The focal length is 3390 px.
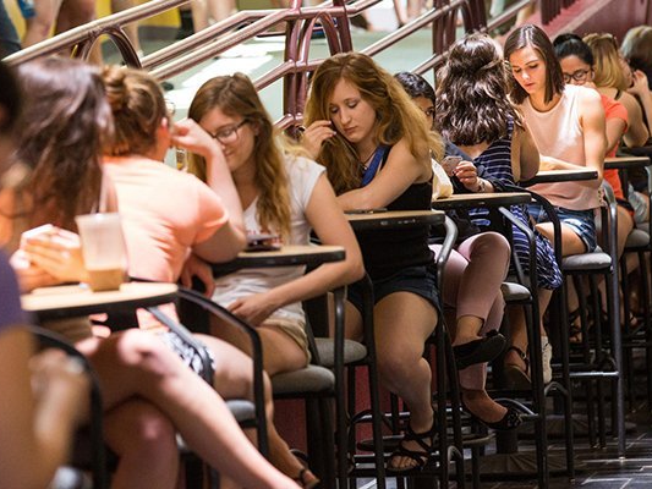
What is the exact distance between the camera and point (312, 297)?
852cm

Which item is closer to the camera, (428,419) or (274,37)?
(428,419)

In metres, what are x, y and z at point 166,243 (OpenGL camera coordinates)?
(-0.35, 0.00, -7.38)

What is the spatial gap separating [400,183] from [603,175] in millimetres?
4572

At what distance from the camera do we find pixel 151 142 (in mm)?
7636

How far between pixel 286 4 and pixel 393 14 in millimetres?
5651

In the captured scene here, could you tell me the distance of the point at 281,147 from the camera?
9.11m

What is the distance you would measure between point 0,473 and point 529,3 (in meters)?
14.3

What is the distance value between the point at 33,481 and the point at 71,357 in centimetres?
117

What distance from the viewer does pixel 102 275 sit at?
6.30 meters

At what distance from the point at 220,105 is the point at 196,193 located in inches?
45.1

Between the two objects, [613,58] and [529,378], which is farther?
[613,58]

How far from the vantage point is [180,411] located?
6479 millimetres

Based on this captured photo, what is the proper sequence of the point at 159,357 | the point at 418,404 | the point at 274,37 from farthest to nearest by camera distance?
the point at 274,37 → the point at 418,404 → the point at 159,357

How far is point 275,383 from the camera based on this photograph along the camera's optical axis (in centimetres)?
784

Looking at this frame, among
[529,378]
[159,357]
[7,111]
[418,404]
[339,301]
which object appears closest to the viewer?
[7,111]

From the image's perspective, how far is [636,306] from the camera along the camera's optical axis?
17301mm

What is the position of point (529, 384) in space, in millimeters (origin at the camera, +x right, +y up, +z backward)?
(711, -491, -11854)

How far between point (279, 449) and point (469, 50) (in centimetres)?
440

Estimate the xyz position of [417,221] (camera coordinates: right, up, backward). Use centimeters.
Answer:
(24, 6, -878)

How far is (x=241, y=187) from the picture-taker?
29.2ft

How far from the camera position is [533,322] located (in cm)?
1099

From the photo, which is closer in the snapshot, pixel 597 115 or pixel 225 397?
pixel 225 397
